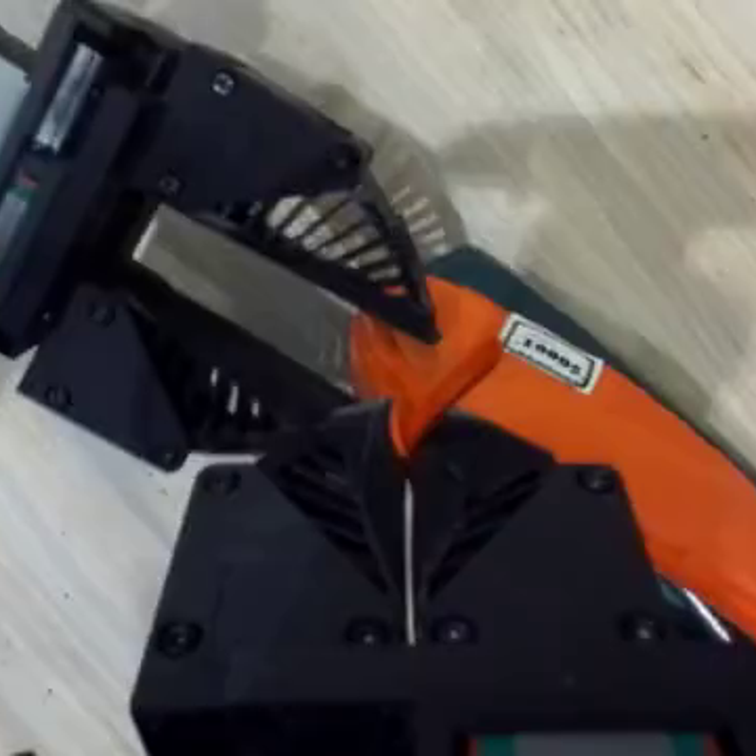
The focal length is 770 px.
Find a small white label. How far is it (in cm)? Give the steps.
Location: (568, 364)
Opposite edges: (504, 328), (597, 378)
Apparent size = sqrt((597 - 504)^2 + (378 - 328)^2) = 106 px
True size ≈ 3.6 cm
Depth = focal length * true size / apparent size = 770 * 3.6 / 106 = 26.2 cm
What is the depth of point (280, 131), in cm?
19.3
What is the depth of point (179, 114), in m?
0.192
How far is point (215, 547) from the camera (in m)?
0.129
